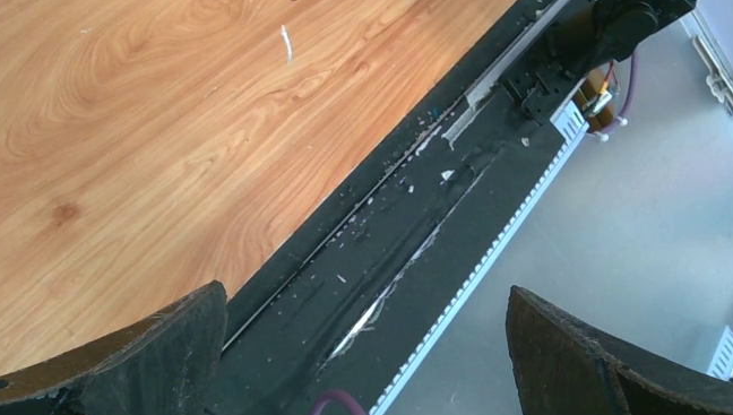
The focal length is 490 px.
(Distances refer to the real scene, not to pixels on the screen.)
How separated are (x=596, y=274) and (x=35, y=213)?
0.514m

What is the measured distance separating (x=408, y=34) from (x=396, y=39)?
1.6 centimetres

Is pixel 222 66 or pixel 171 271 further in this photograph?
pixel 222 66

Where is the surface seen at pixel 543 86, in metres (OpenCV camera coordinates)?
(0.188, -0.128, 0.525)

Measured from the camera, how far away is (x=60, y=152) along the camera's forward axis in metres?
0.317

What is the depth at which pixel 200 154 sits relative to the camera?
0.358 metres

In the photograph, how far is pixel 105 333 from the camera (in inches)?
12.18

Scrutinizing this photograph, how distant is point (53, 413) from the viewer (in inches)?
2.57

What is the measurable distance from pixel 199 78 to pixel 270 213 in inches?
4.41

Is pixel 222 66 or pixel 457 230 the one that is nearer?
pixel 222 66

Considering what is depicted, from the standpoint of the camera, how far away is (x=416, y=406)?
39.9 cm

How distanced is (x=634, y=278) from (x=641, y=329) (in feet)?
0.193

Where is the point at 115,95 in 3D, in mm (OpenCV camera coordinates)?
(-172, -76, 339)

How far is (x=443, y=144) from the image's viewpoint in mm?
464

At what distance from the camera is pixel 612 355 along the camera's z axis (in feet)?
0.295

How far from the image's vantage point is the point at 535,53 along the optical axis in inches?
20.94

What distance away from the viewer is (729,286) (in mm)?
645

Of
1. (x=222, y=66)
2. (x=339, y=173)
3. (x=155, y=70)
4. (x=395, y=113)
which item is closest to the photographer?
(x=155, y=70)

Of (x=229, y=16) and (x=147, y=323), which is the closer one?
(x=147, y=323)

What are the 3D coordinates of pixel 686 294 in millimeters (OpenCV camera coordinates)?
(399, 109, 598)

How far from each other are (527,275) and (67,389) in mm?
460

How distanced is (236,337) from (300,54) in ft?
0.759

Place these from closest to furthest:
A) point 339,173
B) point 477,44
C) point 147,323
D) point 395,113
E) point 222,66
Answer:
point 147,323, point 222,66, point 339,173, point 395,113, point 477,44
